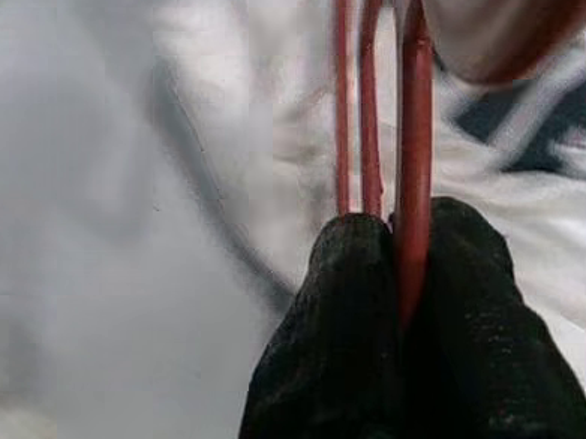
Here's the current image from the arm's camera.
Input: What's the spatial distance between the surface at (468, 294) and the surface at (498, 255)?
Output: The distance is about 0.012 m.
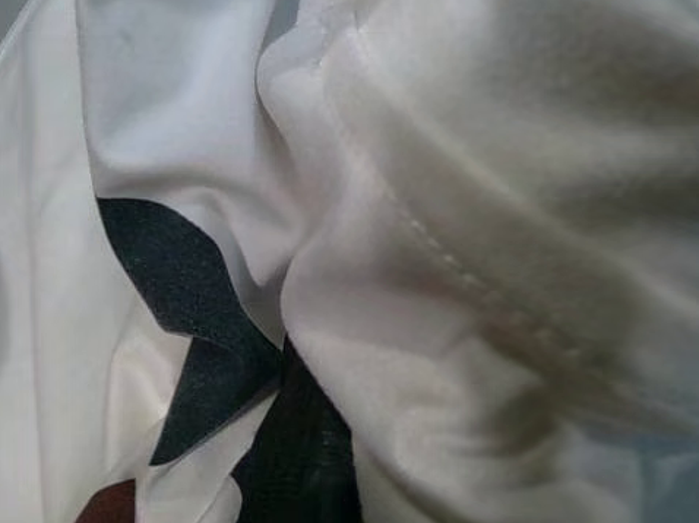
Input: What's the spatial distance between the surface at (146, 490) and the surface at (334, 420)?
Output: The distance is about 0.029 m.
